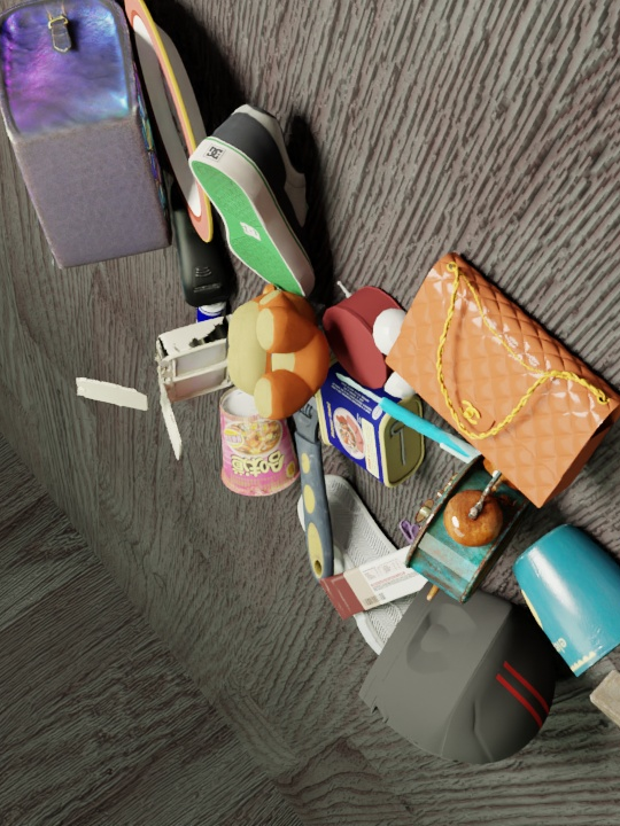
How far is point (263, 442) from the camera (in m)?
1.201
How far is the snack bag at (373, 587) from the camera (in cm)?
114.7
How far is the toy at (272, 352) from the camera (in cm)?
96.1
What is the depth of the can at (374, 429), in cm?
101.6
